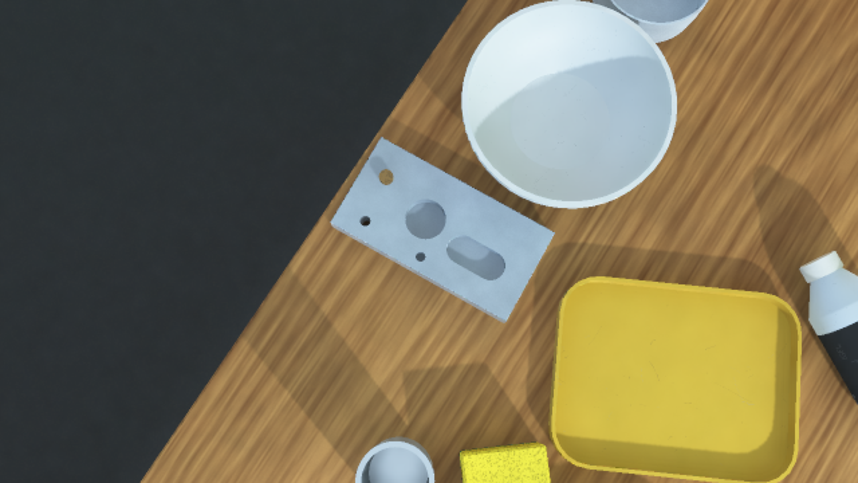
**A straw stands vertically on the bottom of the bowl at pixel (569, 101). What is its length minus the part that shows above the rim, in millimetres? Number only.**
50

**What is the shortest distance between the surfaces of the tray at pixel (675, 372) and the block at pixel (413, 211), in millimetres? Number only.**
31

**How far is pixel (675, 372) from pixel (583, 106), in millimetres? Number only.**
230

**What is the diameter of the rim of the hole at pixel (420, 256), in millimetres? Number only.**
8

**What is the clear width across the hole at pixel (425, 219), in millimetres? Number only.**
33

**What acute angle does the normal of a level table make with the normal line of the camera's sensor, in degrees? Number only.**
10

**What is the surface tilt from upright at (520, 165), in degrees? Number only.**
57

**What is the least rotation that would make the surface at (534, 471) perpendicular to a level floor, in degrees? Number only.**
90

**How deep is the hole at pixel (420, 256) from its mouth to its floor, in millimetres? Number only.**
8

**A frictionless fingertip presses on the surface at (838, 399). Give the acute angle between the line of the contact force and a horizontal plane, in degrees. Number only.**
90

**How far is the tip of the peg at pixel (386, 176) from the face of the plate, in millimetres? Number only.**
6

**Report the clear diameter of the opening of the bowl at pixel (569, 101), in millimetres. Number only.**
160

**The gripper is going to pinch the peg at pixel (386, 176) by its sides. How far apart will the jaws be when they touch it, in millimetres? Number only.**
11

